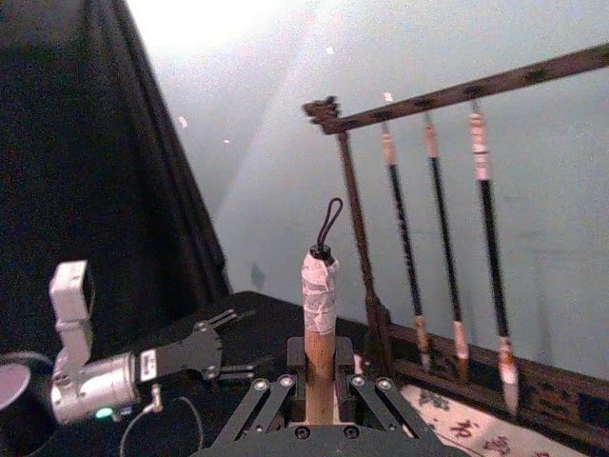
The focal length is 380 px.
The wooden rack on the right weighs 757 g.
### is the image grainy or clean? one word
Grainy

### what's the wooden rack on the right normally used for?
It is used to hang up calligraphy brushes.

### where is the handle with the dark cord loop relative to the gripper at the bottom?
It is held between the gripper's jaws.

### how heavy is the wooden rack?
757 g

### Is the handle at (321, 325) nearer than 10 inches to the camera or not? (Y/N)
Y

